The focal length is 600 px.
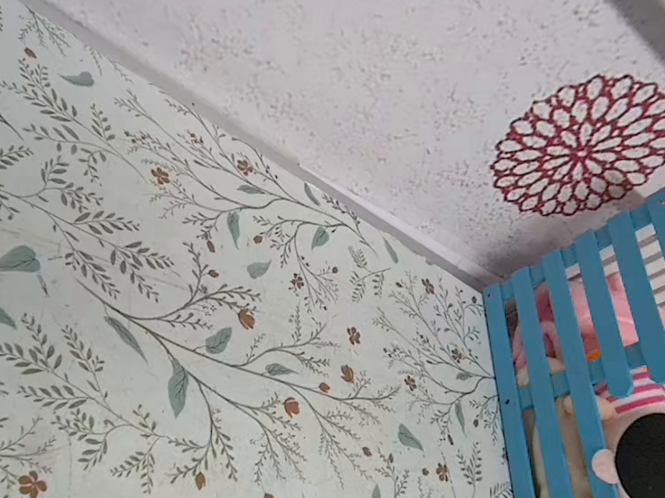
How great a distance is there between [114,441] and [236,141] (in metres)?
0.300

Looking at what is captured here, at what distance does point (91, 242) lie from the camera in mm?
418

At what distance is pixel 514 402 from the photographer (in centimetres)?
64.1

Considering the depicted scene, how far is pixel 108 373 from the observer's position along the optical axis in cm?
37.8

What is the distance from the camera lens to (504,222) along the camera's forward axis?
0.724m

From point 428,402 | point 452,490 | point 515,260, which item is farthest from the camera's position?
point 515,260

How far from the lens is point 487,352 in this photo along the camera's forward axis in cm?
68.4

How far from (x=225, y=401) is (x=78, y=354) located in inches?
4.29

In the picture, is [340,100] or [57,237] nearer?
[57,237]

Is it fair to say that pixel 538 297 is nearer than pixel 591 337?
No

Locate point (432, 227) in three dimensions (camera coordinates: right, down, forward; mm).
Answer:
(114, -20, 727)

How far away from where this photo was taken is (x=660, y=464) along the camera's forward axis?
53.6 cm

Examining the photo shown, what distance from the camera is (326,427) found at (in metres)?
0.477

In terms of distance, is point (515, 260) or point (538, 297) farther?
point (515, 260)

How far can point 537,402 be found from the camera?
620 millimetres

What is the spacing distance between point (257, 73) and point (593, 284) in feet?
1.264

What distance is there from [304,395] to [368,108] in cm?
27.6

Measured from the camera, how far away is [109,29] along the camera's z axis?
20.98 inches

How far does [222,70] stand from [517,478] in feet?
1.554

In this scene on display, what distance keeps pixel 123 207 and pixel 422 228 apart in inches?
14.84

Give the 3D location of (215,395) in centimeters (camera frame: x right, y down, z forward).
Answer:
(-8.7, 10.1, 42.4)

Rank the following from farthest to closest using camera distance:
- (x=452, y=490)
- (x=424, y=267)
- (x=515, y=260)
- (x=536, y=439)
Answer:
1. (x=515, y=260)
2. (x=424, y=267)
3. (x=536, y=439)
4. (x=452, y=490)

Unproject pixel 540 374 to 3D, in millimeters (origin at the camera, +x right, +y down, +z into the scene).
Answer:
(215, 126, 633)
